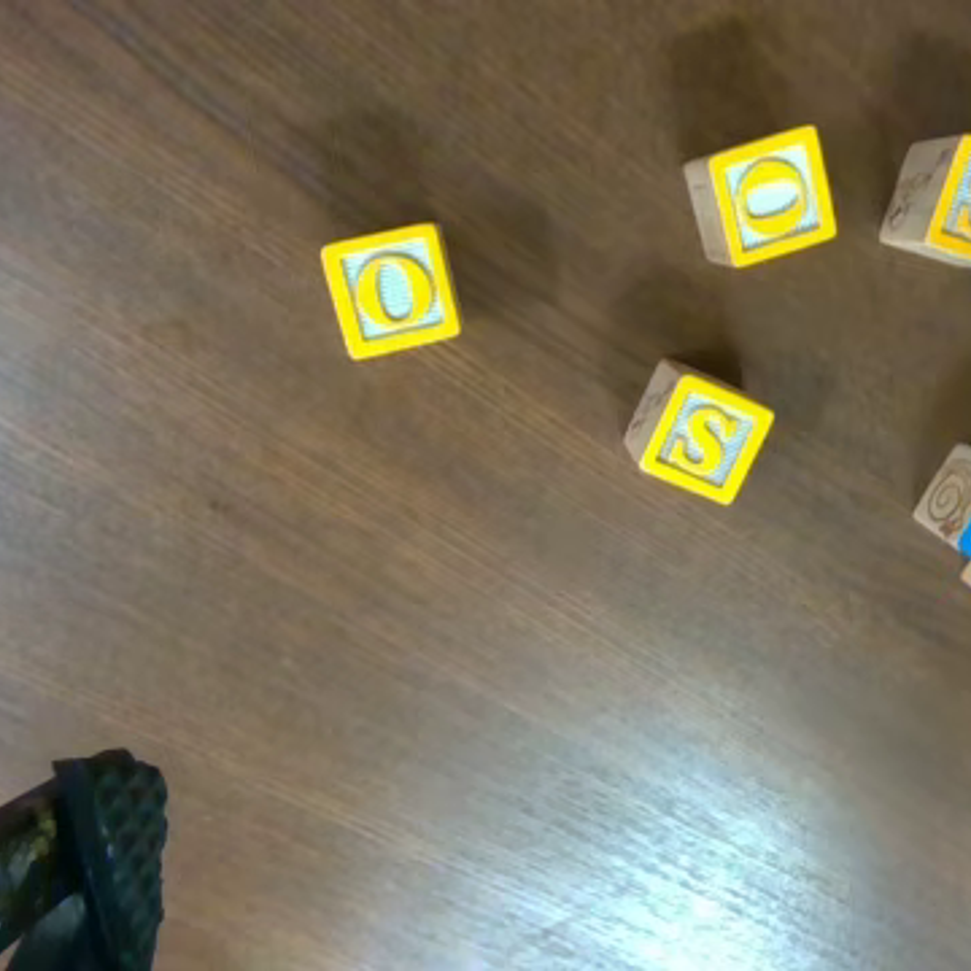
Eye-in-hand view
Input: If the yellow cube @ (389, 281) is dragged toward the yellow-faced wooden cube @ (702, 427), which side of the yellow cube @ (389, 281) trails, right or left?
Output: left
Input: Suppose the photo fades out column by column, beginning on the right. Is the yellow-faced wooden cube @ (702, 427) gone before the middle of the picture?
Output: yes
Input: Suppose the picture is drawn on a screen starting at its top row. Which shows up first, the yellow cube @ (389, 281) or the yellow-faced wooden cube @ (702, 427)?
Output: the yellow cube
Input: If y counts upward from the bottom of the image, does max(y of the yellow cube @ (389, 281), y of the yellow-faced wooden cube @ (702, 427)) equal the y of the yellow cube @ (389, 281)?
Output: yes
